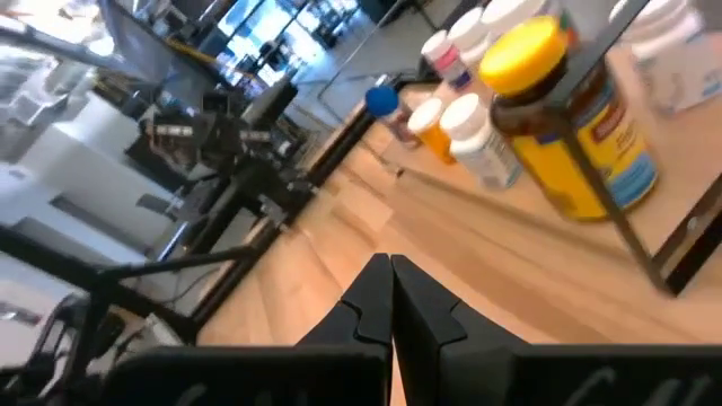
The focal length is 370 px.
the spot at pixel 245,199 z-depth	118.1 cm
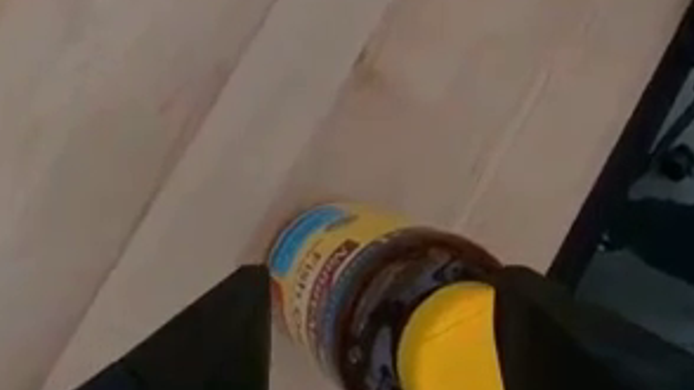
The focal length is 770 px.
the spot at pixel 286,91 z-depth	35.0 cm
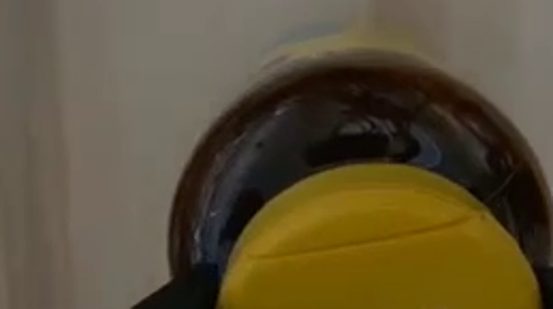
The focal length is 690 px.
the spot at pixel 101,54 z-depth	24.3 cm
